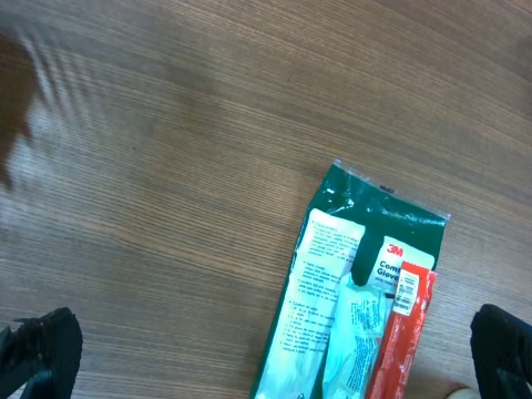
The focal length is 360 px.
The separation between the fingertips and the green packet measures 23.2 cm.
The forward distance from the fingertips along the approach axis to the package seen at column 418, row 277 is 18.9 cm.
With the gripper as reference, the package seen at column 418, row 277 sits to the right.
